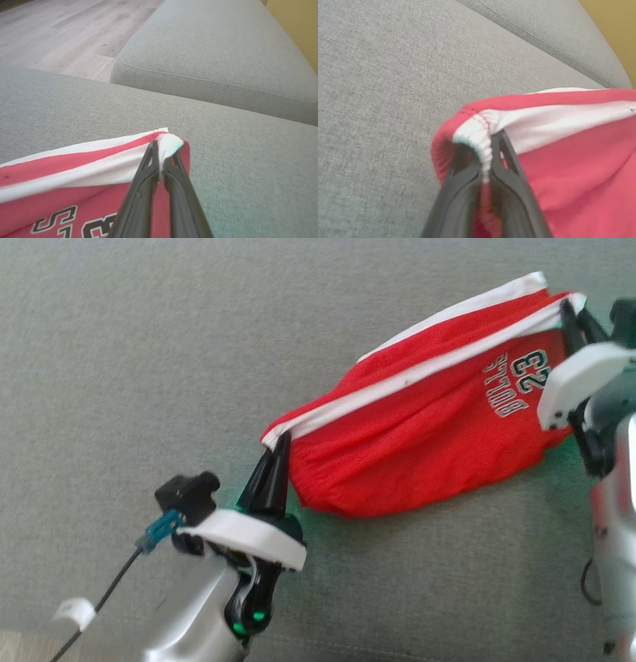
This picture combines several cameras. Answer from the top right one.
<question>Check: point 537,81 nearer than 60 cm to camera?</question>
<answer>Yes.</answer>
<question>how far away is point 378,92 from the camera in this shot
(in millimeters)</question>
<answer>Approximately 152 mm.</answer>
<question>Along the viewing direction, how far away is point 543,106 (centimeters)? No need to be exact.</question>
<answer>Approximately 12 cm.</answer>
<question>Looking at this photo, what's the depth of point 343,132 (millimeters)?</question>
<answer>Approximately 127 mm.</answer>
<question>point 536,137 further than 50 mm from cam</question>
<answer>Yes.</answer>
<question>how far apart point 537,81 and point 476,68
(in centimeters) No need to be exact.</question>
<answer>Approximately 8 cm.</answer>
